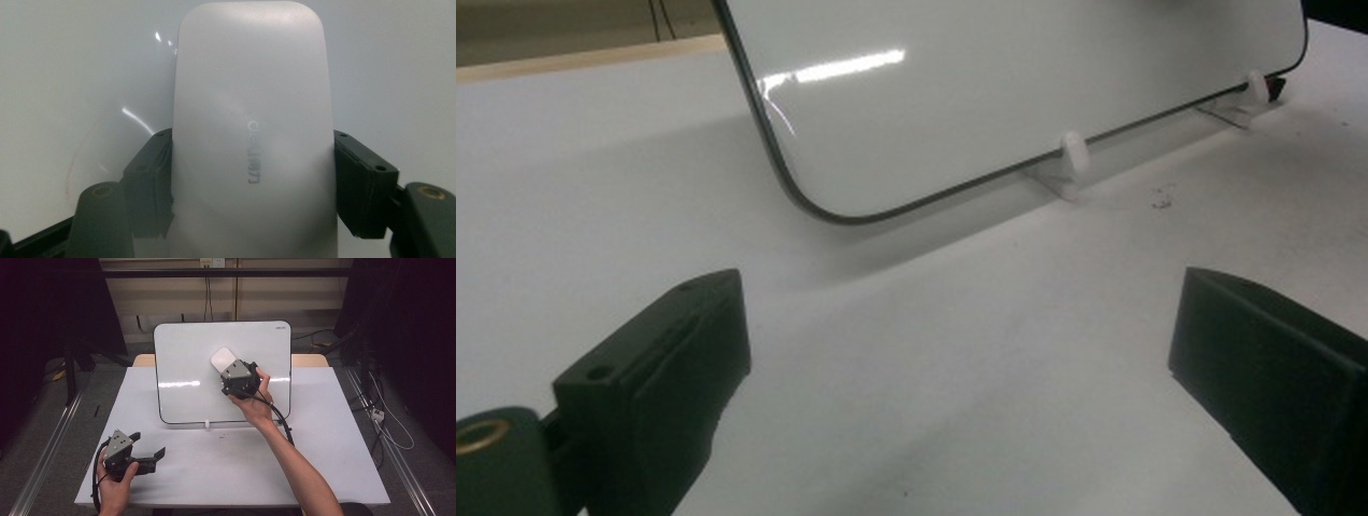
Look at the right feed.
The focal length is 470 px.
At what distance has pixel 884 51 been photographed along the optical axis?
7.64 inches

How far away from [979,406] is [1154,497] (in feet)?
0.195

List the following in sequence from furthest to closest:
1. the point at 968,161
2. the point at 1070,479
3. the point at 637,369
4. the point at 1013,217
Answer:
1. the point at 1013,217
2. the point at 968,161
3. the point at 1070,479
4. the point at 637,369

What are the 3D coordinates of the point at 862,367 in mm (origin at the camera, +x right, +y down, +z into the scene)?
(-18, 40, 171)

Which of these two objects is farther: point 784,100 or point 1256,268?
point 1256,268

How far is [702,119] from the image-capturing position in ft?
0.934

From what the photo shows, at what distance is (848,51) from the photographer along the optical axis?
188 mm

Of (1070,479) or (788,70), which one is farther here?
(788,70)

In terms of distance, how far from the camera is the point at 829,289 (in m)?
0.196

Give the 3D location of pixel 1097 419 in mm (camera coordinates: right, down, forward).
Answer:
(64, 56, 162)

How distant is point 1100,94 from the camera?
0.245 meters

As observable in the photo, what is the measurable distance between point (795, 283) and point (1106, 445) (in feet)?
0.433

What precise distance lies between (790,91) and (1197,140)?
0.860 ft

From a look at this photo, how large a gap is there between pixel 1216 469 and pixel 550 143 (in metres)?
0.346

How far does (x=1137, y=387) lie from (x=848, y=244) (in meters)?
0.131

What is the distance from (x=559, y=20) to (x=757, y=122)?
154.1cm

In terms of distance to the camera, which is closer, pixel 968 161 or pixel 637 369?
pixel 637 369

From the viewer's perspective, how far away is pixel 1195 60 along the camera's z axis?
27.9 centimetres

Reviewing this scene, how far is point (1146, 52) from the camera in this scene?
0.261 metres

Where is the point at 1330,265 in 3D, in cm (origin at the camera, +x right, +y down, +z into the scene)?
(20.1, 0.4, 22.4)

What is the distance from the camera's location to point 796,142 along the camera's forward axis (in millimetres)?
179

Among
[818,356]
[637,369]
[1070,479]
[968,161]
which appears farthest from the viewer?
[968,161]

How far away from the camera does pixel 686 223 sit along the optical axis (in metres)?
0.219
